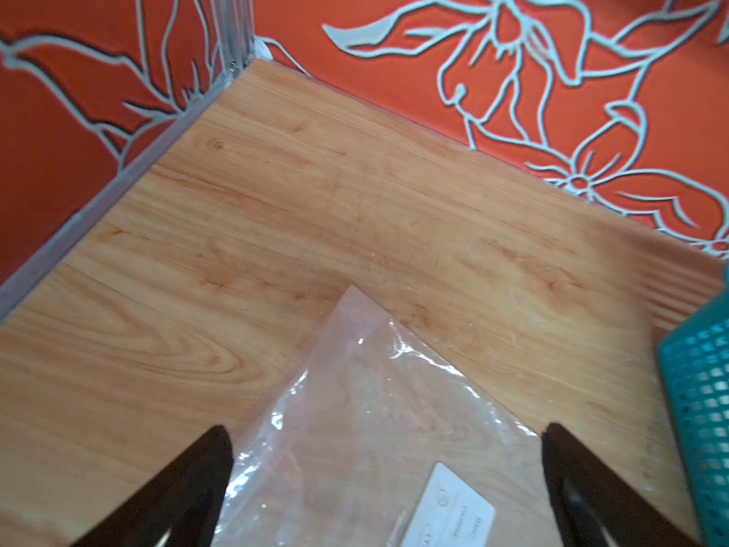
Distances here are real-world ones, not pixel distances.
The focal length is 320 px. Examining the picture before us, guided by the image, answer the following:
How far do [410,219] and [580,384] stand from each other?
22.7cm

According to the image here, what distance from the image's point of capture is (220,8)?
1.277ft

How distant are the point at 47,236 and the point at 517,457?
1.471ft

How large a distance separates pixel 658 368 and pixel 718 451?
0.283ft

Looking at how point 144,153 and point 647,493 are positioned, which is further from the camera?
point 144,153

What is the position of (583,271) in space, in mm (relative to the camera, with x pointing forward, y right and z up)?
(361, 260, 2)

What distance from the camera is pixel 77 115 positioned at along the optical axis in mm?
291

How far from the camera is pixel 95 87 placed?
11.69 inches

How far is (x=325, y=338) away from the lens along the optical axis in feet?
0.900

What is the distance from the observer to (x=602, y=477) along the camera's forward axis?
7.2cm

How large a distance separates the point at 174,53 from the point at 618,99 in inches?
20.11

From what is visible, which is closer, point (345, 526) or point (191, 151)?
point (345, 526)

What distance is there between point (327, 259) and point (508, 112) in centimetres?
30.1

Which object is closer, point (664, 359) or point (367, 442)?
point (367, 442)

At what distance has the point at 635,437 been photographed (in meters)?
0.285

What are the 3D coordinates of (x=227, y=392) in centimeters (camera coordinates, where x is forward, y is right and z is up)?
(24.5, -10.0, -8.1)

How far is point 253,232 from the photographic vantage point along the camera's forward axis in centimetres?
30.5

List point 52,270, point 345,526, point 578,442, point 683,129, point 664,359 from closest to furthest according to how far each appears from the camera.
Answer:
1. point 578,442
2. point 345,526
3. point 52,270
4. point 664,359
5. point 683,129

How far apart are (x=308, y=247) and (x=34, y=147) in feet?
0.747

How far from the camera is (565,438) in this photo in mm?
84

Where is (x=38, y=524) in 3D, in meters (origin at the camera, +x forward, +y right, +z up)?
(0.200, -0.185, -0.133)

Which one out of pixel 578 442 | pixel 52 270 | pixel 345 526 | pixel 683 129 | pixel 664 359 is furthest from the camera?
pixel 683 129

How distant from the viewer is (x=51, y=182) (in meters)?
0.292
